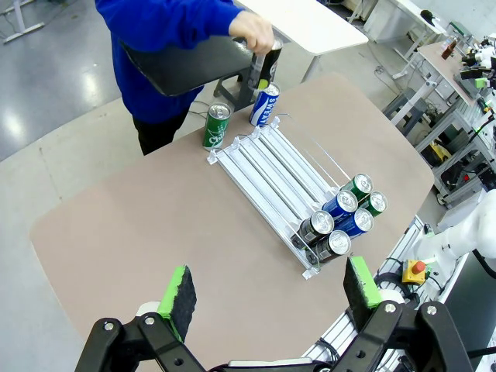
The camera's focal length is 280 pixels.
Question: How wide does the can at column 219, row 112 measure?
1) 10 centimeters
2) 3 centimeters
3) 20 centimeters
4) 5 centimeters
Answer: 4) 5 centimeters

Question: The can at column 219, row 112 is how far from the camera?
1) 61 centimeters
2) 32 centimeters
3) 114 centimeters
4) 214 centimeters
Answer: 1) 61 centimeters

